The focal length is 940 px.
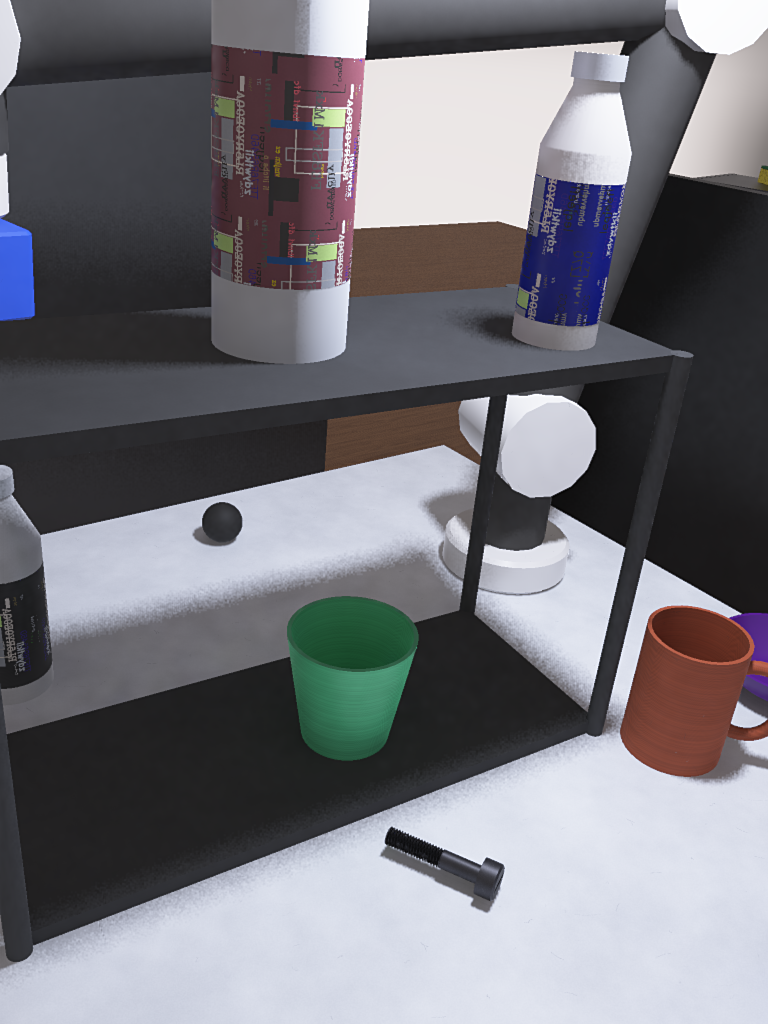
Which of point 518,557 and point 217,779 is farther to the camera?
point 518,557

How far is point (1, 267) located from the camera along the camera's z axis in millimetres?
620

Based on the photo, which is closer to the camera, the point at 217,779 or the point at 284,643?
the point at 217,779

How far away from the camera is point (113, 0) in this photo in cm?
59.2

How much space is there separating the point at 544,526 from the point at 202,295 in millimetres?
584

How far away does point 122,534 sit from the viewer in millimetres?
930

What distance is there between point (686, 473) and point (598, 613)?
0.337 meters

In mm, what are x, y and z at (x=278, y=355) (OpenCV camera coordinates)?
(-56, -83, 503)

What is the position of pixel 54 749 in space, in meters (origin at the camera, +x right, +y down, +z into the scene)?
(-0.224, 0.161, 0.640)

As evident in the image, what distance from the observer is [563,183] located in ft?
1.742

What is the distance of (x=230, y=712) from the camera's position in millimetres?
689

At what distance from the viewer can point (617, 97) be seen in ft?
1.714

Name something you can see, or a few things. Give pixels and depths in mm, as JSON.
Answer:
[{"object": "bolt", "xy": [451, 862], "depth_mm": 575}, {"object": "ball", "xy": [222, 522], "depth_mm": 908}]

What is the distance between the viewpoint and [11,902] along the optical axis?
1.602 ft

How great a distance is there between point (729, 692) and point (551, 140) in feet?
1.265

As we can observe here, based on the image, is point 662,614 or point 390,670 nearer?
point 390,670

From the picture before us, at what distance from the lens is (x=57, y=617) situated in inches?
31.32

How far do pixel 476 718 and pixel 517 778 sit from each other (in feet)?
0.187
